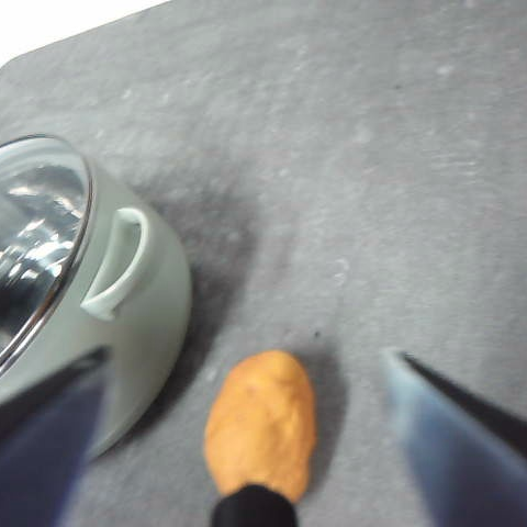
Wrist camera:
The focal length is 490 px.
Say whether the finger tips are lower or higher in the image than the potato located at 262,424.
higher
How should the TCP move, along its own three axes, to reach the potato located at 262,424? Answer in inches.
right by 0.4 inches, then down by 4.5 inches, then forward by 4.5 inches
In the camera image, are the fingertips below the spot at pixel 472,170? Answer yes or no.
yes
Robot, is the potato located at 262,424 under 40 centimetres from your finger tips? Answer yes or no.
yes
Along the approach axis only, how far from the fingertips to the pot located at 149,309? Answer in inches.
about 7.6 inches
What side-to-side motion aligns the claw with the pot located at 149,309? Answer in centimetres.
left by 6.7 centimetres
